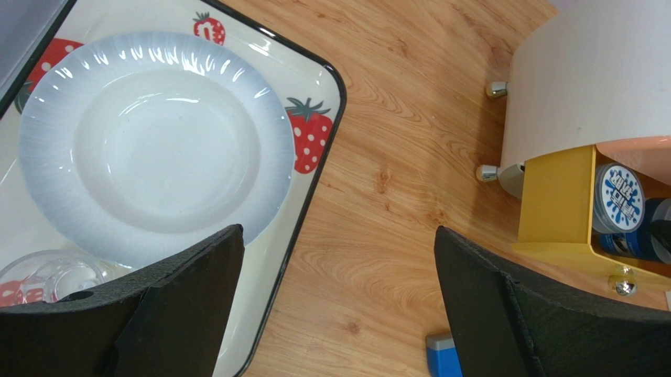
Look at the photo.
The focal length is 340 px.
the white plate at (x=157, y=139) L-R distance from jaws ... left 6.6 in
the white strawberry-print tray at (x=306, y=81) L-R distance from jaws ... left 1.6 in
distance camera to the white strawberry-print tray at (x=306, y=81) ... 15.0 in
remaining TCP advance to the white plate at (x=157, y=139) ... 6.0 in
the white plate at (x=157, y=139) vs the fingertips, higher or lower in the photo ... higher
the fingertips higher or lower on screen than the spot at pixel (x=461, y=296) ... higher
